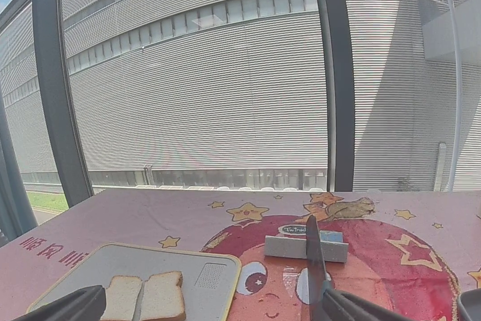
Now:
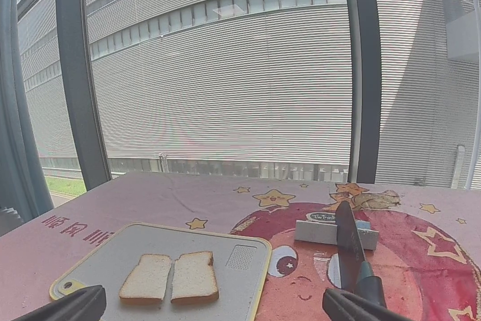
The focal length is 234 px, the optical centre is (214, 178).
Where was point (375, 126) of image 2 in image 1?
[349, 133]
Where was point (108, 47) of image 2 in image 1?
[89, 59]
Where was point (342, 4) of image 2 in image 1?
[316, 11]
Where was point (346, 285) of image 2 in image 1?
[312, 301]
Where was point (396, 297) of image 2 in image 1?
hidden
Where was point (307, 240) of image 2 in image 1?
[277, 255]
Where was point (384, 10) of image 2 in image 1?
[360, 15]
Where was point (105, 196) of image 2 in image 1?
[81, 216]
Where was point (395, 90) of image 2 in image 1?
[375, 93]
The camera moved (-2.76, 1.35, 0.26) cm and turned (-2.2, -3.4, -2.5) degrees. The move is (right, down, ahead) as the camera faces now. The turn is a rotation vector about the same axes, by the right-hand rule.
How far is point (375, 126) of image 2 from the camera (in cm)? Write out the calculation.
In image 1: (349, 133)
Lens distortion: too large to triangulate
Depth ~ 61.3 cm
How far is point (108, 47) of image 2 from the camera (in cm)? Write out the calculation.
In image 1: (89, 59)
Lens distortion: too large to triangulate
Depth ~ 111.7 cm
